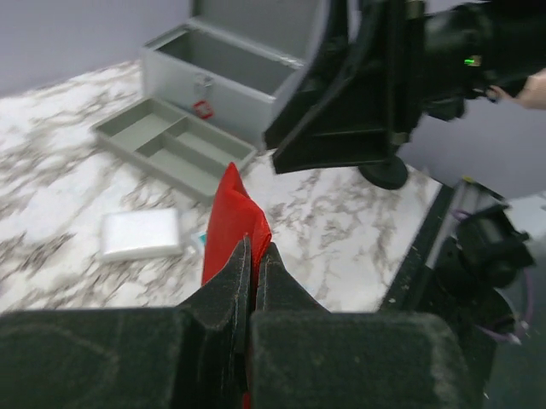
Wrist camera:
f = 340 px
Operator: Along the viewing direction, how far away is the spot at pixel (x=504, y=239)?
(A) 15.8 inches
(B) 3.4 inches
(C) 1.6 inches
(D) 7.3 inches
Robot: A
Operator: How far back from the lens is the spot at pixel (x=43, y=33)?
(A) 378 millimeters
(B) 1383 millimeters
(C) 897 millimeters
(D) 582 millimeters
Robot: D
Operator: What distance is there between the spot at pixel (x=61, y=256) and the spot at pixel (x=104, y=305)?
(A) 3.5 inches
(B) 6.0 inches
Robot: A
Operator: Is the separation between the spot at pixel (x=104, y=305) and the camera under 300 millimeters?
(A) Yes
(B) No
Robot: B
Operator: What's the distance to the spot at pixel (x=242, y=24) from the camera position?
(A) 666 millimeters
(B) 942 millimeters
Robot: A
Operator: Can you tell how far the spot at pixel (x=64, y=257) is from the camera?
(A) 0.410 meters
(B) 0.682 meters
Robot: A
